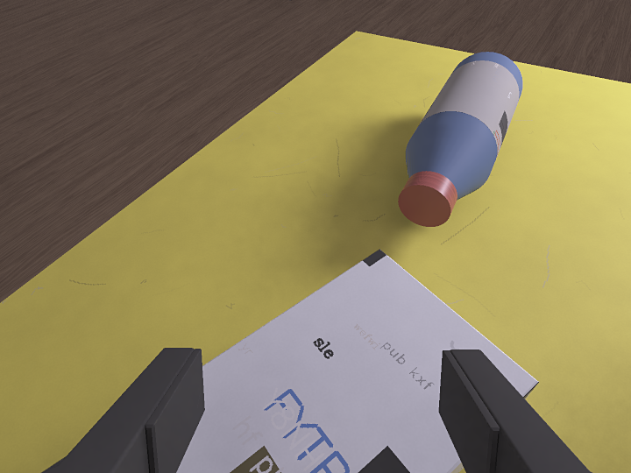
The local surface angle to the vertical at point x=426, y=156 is 51 degrees.
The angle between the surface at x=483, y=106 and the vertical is 68 degrees.
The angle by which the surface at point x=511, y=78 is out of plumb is 47 degrees.
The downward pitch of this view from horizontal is 47 degrees.
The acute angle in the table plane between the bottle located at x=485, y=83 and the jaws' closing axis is 63 degrees.
